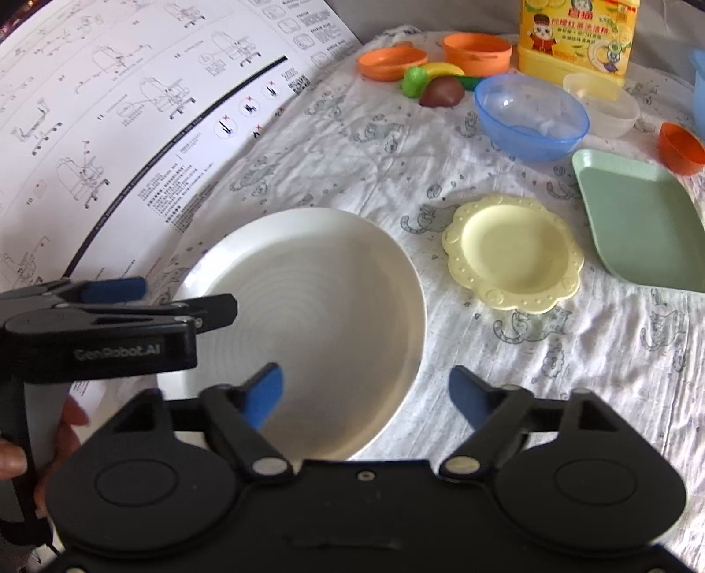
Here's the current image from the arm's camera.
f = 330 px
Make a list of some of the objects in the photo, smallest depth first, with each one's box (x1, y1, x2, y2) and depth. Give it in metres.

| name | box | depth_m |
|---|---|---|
| yellow scalloped plate | [442, 194, 584, 314] | 0.205 |
| large white plate | [159, 208, 426, 462] | 0.213 |
| clear plastic bowl | [563, 73, 641, 138] | 0.259 |
| blue plastic bowl | [474, 74, 590, 162] | 0.268 |
| orange bowl | [443, 33, 512, 77] | 0.294 |
| green toy vegetable | [401, 66, 430, 98] | 0.301 |
| green toy vegetable | [456, 76, 484, 91] | 0.303 |
| yellow toy banana | [420, 62, 464, 79] | 0.313 |
| orange bowl | [357, 44, 428, 81] | 0.365 |

